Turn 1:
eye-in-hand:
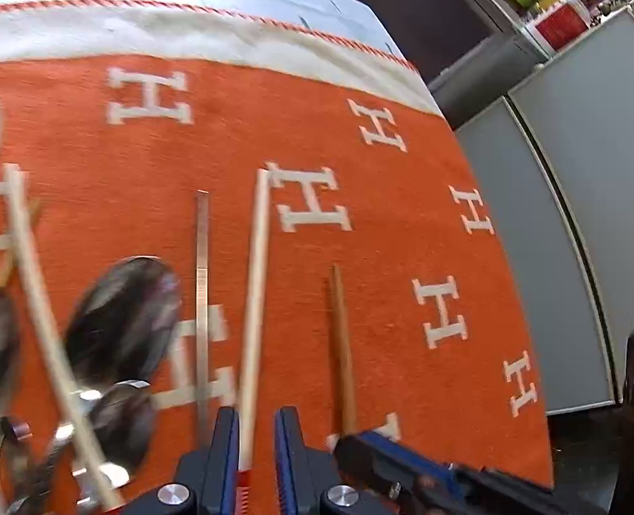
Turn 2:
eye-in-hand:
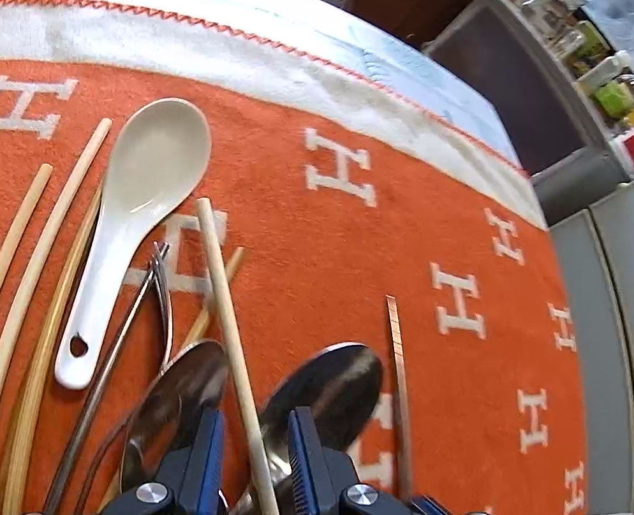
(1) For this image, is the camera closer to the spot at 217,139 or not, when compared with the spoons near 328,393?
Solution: no
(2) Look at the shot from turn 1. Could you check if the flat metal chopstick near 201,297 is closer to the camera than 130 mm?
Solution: no
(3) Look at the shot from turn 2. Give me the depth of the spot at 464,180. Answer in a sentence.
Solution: Measured from the camera, the spot at 464,180 is 306 mm away.
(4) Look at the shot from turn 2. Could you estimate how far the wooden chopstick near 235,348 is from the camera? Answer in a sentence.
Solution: Relative to the camera, the wooden chopstick near 235,348 sits at a depth of 136 mm.
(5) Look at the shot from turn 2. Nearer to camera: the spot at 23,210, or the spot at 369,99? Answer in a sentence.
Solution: Of the spot at 23,210 and the spot at 369,99, the one in front from the camera's view is the spot at 23,210.
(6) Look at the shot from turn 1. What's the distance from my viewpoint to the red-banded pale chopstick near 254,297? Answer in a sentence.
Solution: From the lens, the red-banded pale chopstick near 254,297 is about 178 mm away.
